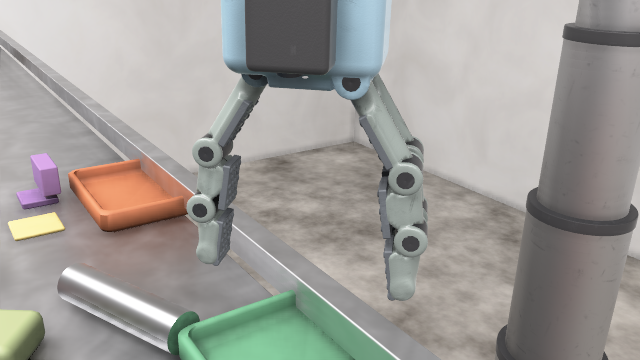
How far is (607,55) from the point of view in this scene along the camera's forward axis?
0.671 metres

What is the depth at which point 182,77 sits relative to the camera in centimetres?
297.2

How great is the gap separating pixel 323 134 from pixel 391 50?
0.681m

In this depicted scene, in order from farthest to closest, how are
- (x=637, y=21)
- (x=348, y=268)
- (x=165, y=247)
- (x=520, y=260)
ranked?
1. (x=348, y=268)
2. (x=520, y=260)
3. (x=637, y=21)
4. (x=165, y=247)

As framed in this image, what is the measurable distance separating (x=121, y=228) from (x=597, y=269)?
1.975 feet

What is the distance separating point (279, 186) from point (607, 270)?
7.647 ft

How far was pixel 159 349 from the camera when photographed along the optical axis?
436 mm

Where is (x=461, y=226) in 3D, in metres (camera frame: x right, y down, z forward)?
(0.646, 0.212, 2.598)

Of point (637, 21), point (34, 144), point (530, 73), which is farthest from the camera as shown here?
point (530, 73)

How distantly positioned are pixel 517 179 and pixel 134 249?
2.461m

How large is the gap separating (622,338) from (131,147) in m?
1.718

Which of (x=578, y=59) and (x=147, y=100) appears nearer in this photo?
(x=578, y=59)

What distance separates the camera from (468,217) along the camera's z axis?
2691 mm

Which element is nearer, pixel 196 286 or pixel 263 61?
pixel 263 61

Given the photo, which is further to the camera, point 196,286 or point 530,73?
point 530,73

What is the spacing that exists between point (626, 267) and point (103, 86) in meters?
2.458

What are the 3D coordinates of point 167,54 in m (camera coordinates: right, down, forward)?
(-0.774, -0.637, 2.889)

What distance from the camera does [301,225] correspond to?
2.573 metres

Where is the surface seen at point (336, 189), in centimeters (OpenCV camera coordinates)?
(8.7, 5.0, 298.6)

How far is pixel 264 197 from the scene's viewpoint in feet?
9.402

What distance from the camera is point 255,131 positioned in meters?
3.328

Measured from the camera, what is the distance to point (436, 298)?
2.037 meters

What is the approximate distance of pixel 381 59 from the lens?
0.755ft
